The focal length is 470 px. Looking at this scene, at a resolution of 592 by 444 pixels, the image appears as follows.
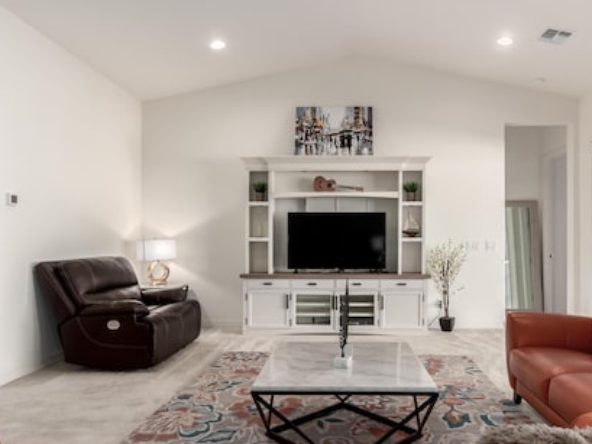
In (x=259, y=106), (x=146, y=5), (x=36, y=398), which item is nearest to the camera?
(x=36, y=398)

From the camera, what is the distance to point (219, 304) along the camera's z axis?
592cm

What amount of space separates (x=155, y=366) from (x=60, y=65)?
9.47 ft

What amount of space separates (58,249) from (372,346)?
305 cm

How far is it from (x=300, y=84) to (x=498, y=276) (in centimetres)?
344

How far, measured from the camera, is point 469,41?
470 cm

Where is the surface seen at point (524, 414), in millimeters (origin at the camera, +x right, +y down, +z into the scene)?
(1436, 1207, 2778)

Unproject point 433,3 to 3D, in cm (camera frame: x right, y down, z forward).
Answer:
(122, -191, 410)

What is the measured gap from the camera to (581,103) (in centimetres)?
543

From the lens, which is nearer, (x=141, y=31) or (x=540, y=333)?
(x=540, y=333)

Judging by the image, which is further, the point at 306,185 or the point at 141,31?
the point at 306,185

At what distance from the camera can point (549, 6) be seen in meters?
3.71

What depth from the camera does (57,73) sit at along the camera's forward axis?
4.52 metres

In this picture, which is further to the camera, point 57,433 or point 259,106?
point 259,106

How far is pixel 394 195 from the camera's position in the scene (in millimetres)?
5519

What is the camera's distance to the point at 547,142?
6586mm

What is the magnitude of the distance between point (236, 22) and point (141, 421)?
3482 millimetres

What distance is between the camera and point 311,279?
212 inches

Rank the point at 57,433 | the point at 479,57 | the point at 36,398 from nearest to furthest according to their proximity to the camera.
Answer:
the point at 57,433
the point at 36,398
the point at 479,57

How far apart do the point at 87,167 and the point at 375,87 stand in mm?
3410

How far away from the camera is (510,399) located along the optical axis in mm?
3034

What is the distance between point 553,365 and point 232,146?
4.56 m

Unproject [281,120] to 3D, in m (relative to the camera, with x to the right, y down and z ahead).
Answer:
(-0.16, -1.26, 5.94)
